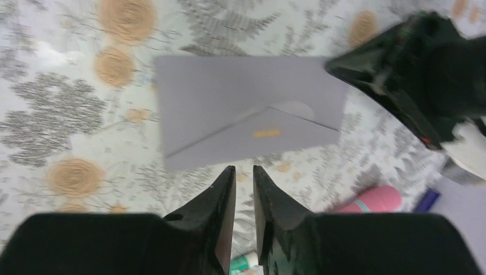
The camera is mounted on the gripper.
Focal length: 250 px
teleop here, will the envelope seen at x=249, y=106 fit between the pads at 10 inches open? Yes.
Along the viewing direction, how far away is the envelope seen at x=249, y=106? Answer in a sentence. The envelope seen at x=249, y=106 has a depth from the camera of 10.1 inches.
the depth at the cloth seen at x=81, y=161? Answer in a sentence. From the lens, the cloth seen at x=81, y=161 is about 8.5 inches away.
